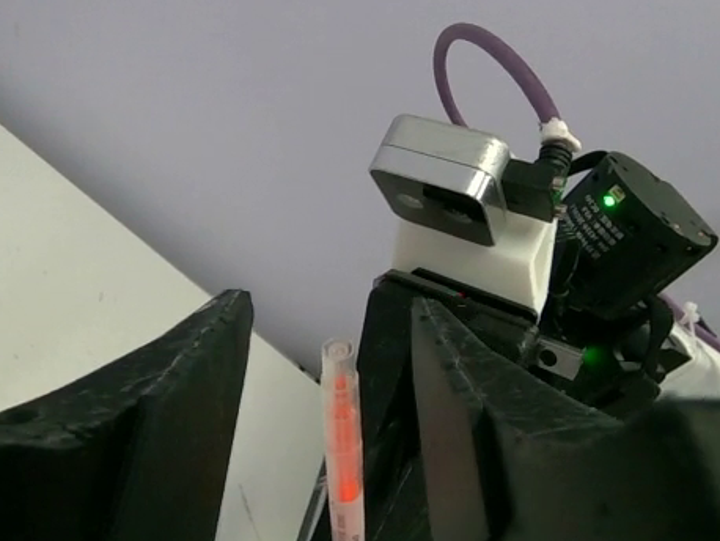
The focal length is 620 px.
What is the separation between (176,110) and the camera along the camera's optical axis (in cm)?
76.4

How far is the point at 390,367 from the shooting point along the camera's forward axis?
0.218 metres

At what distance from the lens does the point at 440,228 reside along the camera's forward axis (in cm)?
22.2

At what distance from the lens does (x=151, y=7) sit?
0.709 metres

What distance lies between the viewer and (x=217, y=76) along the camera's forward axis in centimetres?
73.4

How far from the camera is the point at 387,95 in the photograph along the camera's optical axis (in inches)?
27.89

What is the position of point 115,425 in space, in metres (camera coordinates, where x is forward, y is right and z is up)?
(0.071, -0.028, -0.018)

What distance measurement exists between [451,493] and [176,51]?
74.0 cm

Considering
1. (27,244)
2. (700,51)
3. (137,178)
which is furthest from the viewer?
(137,178)

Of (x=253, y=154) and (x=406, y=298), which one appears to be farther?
(x=253, y=154)

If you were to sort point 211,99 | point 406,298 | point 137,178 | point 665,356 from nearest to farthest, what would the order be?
1. point 406,298
2. point 665,356
3. point 211,99
4. point 137,178

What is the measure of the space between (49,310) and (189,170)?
0.253 metres

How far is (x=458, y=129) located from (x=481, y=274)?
5.6 cm

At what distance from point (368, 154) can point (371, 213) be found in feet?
0.251

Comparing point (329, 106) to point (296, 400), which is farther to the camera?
point (296, 400)

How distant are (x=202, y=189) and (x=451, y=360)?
751mm

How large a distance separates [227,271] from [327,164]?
218mm

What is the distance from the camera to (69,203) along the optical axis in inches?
30.11

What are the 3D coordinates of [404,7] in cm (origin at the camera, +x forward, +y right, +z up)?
(65.8, 4.9, 28.7)

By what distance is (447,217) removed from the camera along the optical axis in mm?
210

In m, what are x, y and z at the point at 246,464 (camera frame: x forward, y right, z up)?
(0.694, -0.127, -0.215)

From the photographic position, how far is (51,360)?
0.613 meters

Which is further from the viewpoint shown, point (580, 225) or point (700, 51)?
point (700, 51)
